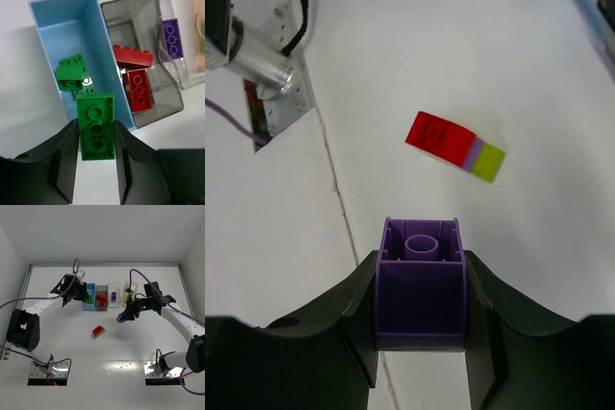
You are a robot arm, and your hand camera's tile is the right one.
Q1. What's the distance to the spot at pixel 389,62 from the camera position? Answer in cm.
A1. It's roughly 41 cm from the lens.

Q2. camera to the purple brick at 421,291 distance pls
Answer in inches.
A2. About 5 in from the camera.

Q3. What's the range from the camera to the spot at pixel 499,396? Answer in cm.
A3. About 7 cm.

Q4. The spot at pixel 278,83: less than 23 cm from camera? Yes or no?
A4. No.

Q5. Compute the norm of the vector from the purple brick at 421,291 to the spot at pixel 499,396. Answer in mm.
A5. I get 48 mm.

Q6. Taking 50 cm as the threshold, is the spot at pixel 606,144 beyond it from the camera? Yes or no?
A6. No.

